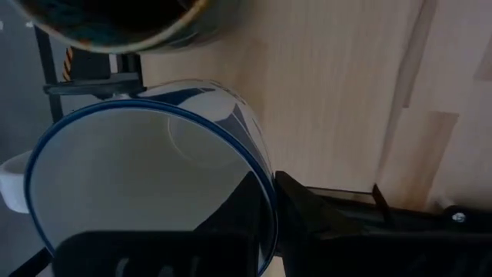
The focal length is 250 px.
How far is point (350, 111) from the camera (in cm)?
18.8
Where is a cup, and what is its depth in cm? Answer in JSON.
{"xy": [149, 161], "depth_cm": 14.0}
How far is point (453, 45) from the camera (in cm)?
19.8
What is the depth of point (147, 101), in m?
0.075
